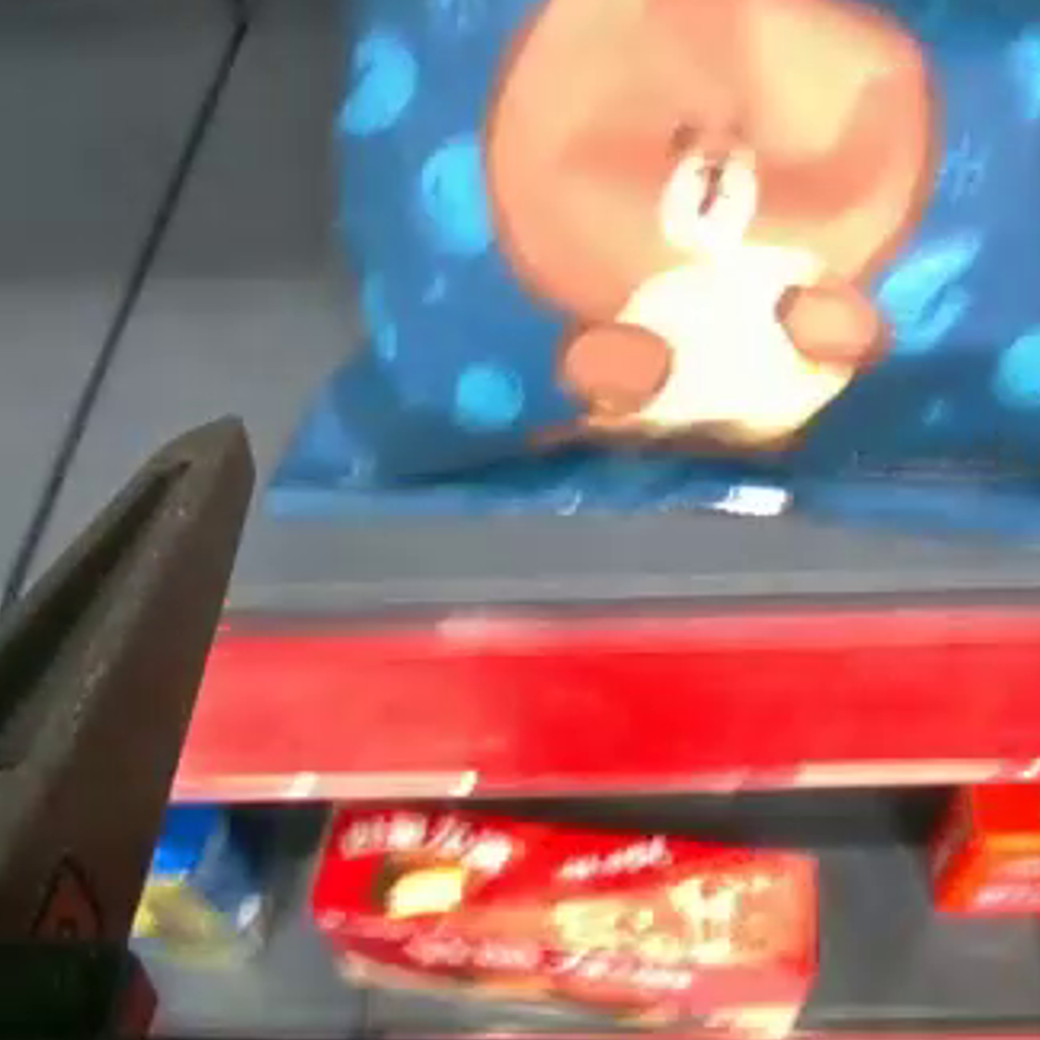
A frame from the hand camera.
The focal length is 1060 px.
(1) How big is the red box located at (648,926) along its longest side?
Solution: about 21.9 centimetres
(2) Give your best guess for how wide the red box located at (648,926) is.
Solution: about 8.2 centimetres
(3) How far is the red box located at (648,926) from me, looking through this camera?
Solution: about 44.6 centimetres
